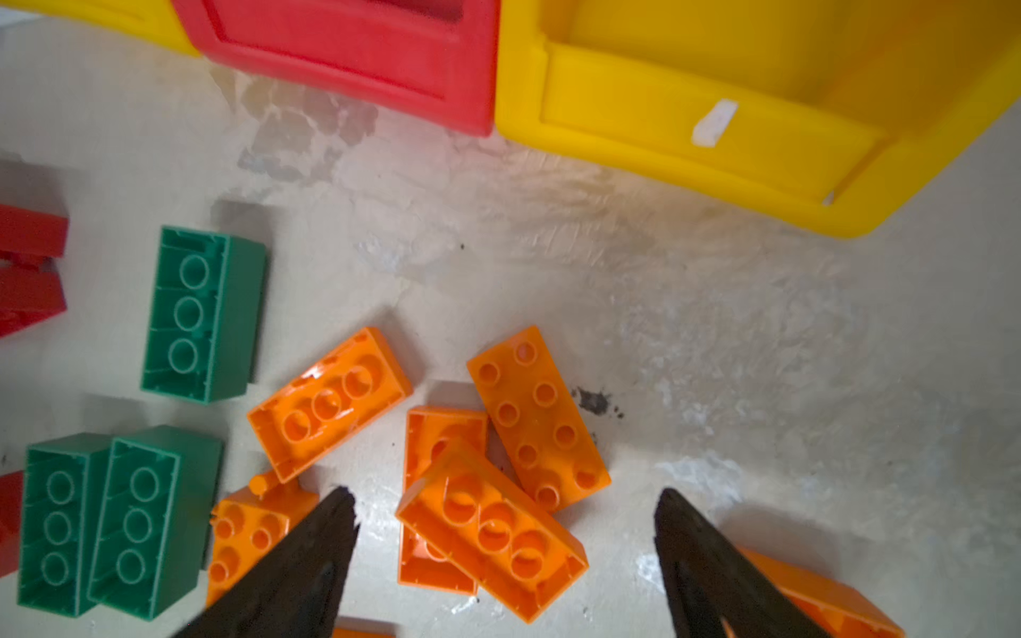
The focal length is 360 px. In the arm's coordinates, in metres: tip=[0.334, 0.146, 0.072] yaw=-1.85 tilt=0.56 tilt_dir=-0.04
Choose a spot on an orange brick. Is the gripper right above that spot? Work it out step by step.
Orange brick: at (526, 395)
Spot straight below the gripper: (517, 462)
Offset right in the picture ≈ 0.003 m
Offset up in the picture ≈ 0.025 m
Picture right, in the arm's axes = (cos(yaw), sin(yaw)) = (cos(-1.85), sin(-1.85)) = (-0.276, -0.961)
Picture up, in the arm's axes = (-sin(yaw), cos(yaw)) = (0.961, -0.276)
Move = offset right × picture right + offset up × picture up = 0.003 × (-0.276, -0.961) + 0.025 × (0.961, -0.276) = (0.023, -0.010) m
Target = tip + move = (0.334, 0.146) + (0.023, -0.010) = (0.357, 0.136) m
Distance to move = √(0.023² + (-0.010)²) = 0.025 m
Lined up (within 0.02 m)? 0.025 ≥ 0.02, so no
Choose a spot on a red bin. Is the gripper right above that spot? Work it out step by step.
Red bin: at (402, 54)
Spot straight below the gripper: (517, 462)
Offset right in the picture ≈ -0.033 m
Offset up in the picture ≈ 0.131 m
Picture right, in the arm's axes = (cos(yaw), sin(yaw)) = (cos(-1.85), sin(-1.85)) = (-0.276, -0.961)
Picture up, in the arm's axes = (-sin(yaw), cos(yaw)) = (0.961, -0.276)
Move = offset right × picture right + offset up × picture up = -0.033 × (-0.276, -0.961) + 0.131 × (0.961, -0.276) = (0.135, -0.004) m
Target = tip + move = (0.334, 0.146) + (0.135, -0.004) = (0.469, 0.142) m
Distance to move = √(0.135² + (-0.004)²) = 0.135 m
Lined up (within 0.02 m)? 0.135 ≥ 0.02, so no
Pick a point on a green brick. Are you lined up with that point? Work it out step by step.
Green brick: at (210, 267)
Spot straight below the gripper: (517, 462)
Offset right in the picture ≈ -0.123 m
Offset up in the picture ≈ 0.073 m
Picture right, in the arm's axes = (cos(yaw), sin(yaw)) = (cos(-1.85), sin(-1.85)) = (-0.276, -0.961)
Picture up, in the arm's axes = (-sin(yaw), cos(yaw)) = (0.961, -0.276)
Move = offset right × picture right + offset up × picture up = -0.123 × (-0.276, -0.961) + 0.073 × (0.961, -0.276) = (0.104, 0.098) m
Target = tip + move = (0.334, 0.146) + (0.104, 0.098) = (0.438, 0.244) m
Distance to move = √(0.104² + 0.098²) = 0.143 m
Lined up (within 0.02 m)? 0.143 ≥ 0.02, so no
